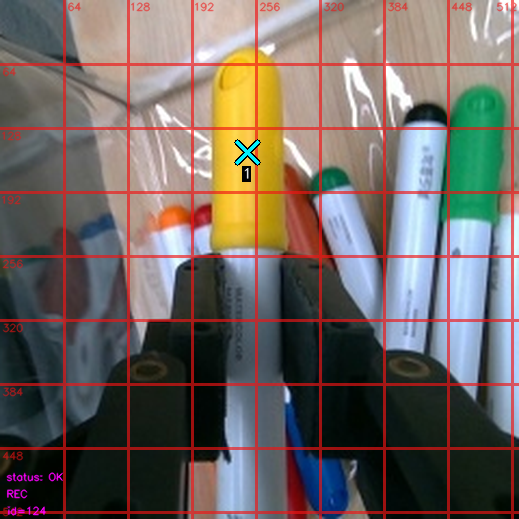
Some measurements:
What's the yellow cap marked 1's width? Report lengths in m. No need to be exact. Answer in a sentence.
In reality, the yellow cap marked 1 is 0.02 meters wide.

